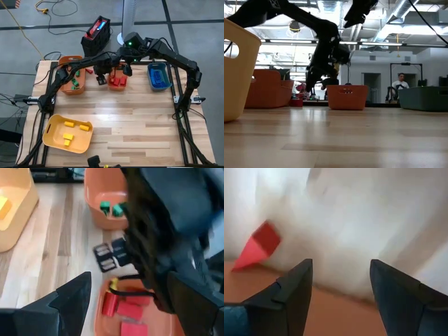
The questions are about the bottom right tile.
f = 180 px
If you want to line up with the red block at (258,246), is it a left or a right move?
Left, as far as I can tell.
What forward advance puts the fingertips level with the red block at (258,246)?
5.2 cm more.
